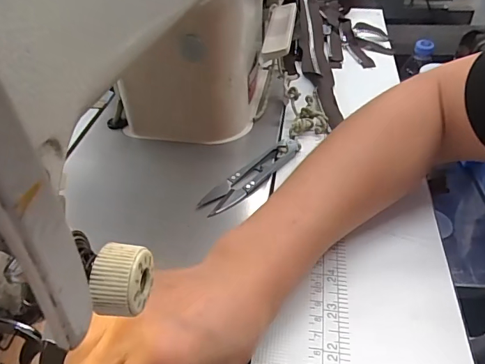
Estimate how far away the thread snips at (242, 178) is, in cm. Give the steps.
Endpoints: (197, 209), (295, 140)
Actual size ≈ 9.7 cm
Size in the image = sqrt((295 - 197)^2 + (209 - 140)^2) = 120 px
Focal length ≈ 410 px
Distance = focal length * actual size / size in the image = 410 * 9.7 / 120 = 33.1 cm
